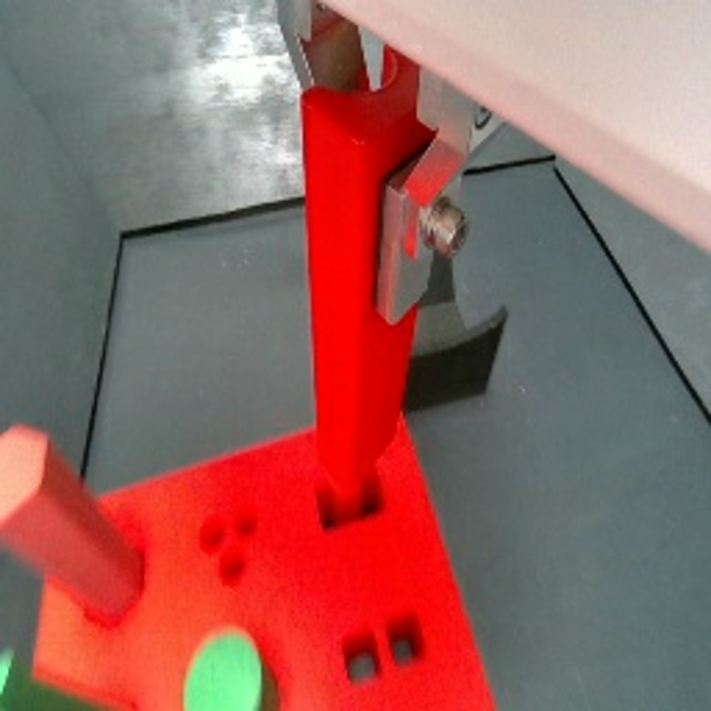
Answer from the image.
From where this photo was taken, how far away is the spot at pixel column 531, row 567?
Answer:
around 298 mm
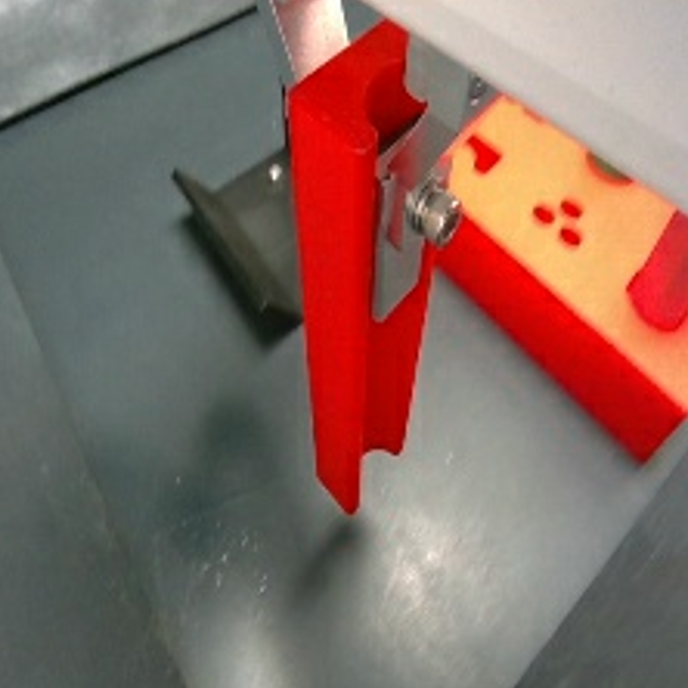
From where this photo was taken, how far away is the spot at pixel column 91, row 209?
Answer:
around 382 mm
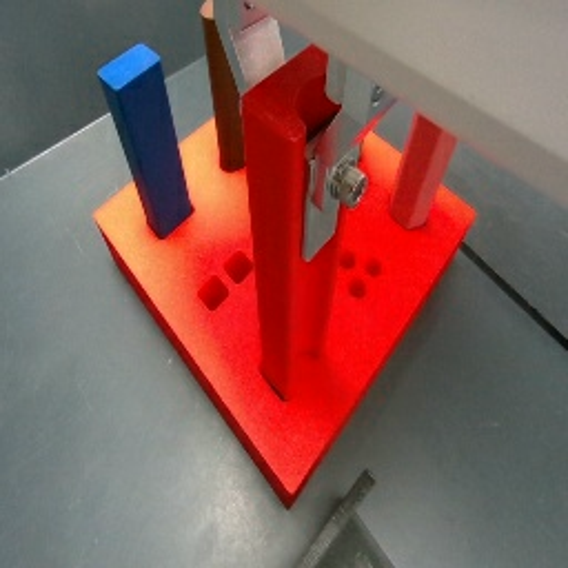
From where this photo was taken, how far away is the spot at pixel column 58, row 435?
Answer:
around 259 mm
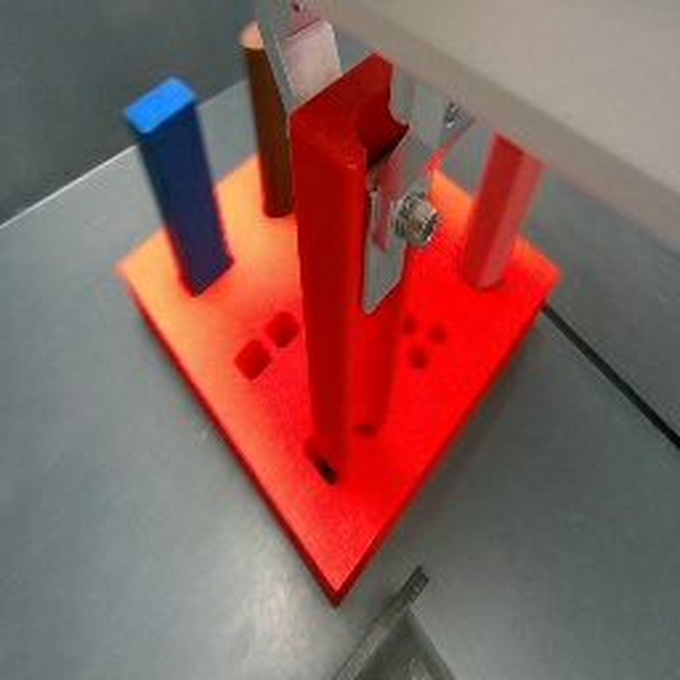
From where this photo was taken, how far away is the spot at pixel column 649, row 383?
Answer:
around 298 mm
